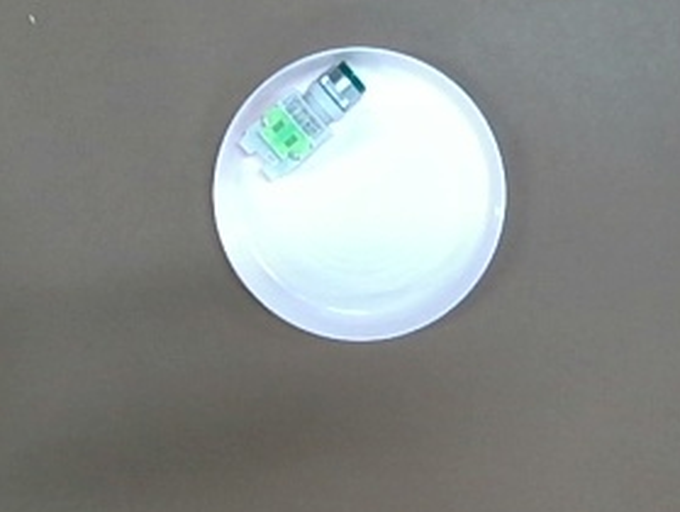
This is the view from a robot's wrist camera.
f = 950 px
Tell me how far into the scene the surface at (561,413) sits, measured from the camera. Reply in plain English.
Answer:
Along the camera's viewing axis, the surface at (561,413) is 62.3 centimetres out.
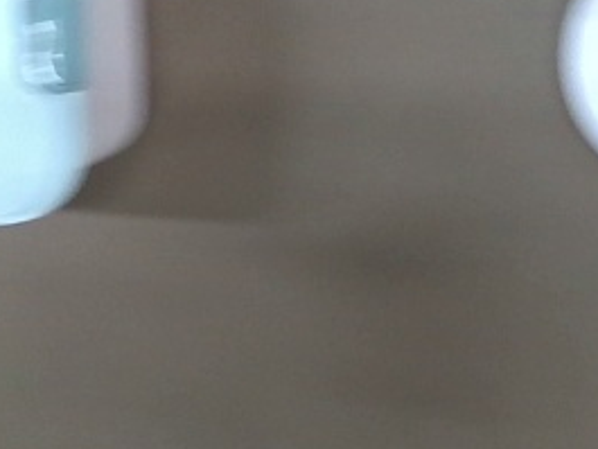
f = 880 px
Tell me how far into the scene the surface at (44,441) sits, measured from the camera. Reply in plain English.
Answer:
Along the camera's viewing axis, the surface at (44,441) is 80.0 centimetres out.
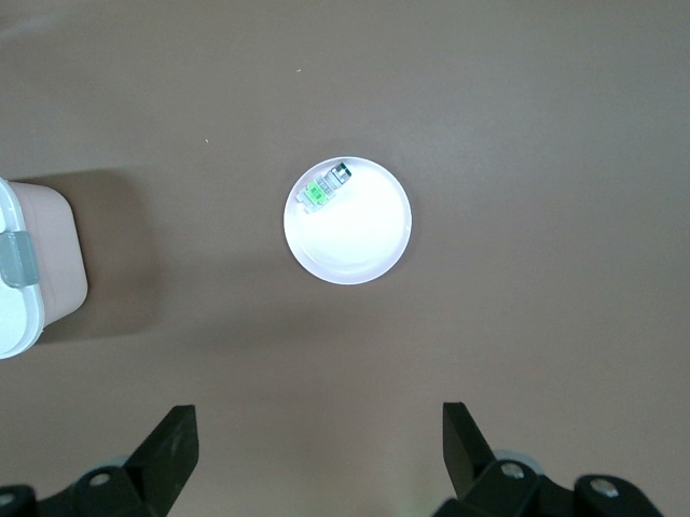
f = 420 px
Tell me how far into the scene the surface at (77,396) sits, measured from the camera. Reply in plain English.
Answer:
Along the camera's viewing axis, the surface at (77,396) is 68.0 centimetres out.
